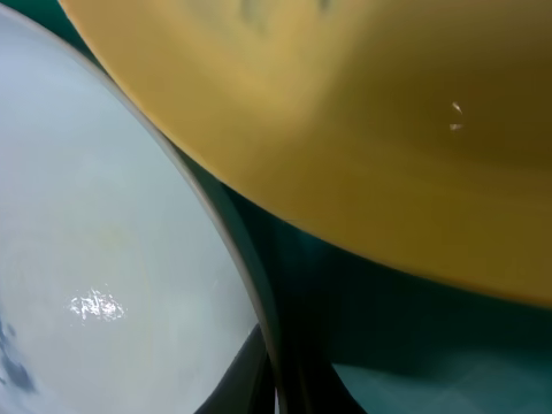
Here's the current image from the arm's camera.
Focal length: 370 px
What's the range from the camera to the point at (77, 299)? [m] roughly 0.125 metres
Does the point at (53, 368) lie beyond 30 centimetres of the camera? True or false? false
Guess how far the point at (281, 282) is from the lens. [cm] roughly 9.7 centimetres
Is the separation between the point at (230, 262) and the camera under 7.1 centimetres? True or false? false
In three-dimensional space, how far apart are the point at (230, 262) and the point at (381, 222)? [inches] roughly 1.6 inches
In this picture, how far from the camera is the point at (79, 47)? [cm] roughly 9.6 centimetres
